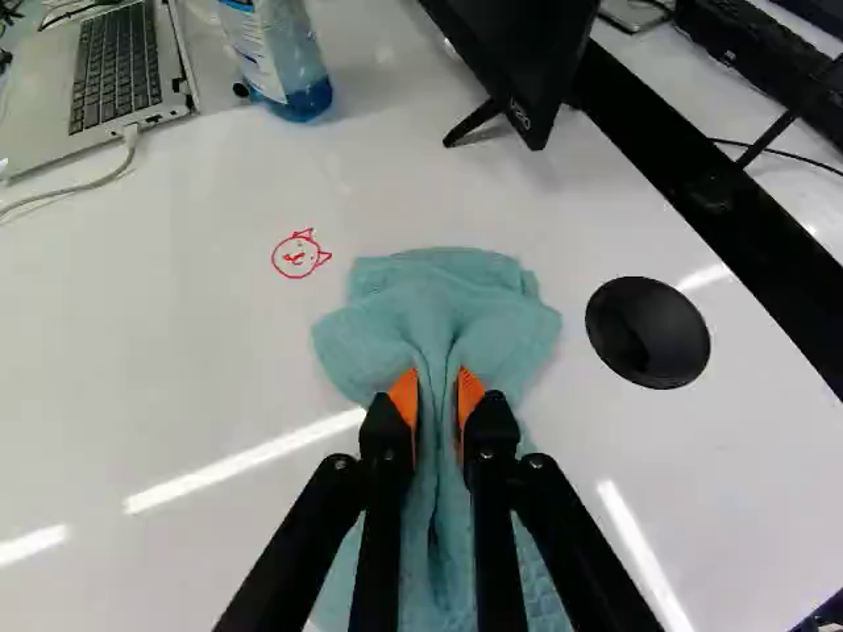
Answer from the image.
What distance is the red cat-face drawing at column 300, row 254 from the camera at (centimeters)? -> Somewhere near 26.4 centimeters.
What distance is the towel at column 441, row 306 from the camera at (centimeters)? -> Somewhere near 22.1 centimeters.
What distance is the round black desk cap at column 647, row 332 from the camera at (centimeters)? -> Somewhere near 23.2 centimeters.
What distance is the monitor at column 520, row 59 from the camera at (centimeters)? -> Somewhere near 22.5 centimeters.
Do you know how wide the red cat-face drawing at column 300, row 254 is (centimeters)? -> Best guess: 4.0 centimeters.
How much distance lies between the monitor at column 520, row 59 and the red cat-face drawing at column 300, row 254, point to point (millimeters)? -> roughly 223 millimeters
